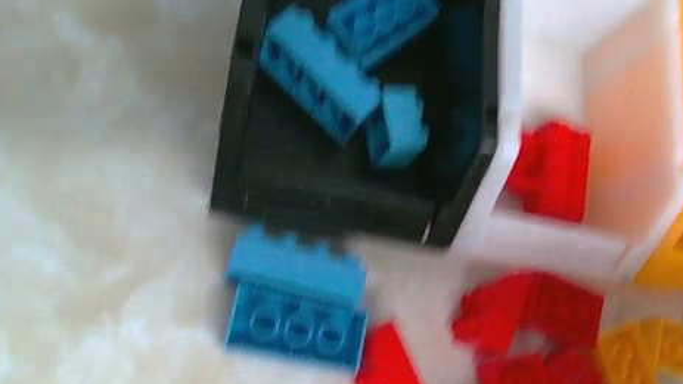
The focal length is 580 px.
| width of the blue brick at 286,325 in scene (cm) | 3.0 |
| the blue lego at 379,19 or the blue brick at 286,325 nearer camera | blue brick |
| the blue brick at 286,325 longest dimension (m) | 0.063 |
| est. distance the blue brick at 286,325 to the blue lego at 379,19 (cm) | 17.7 |
